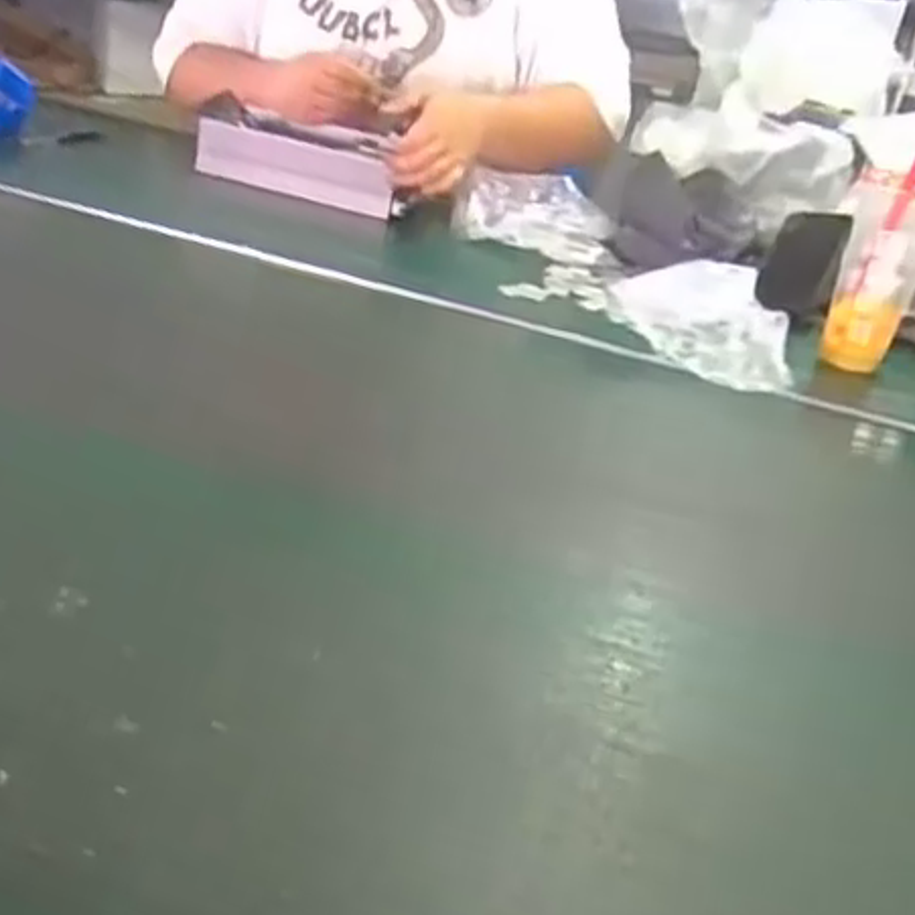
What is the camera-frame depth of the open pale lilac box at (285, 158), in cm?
138.4
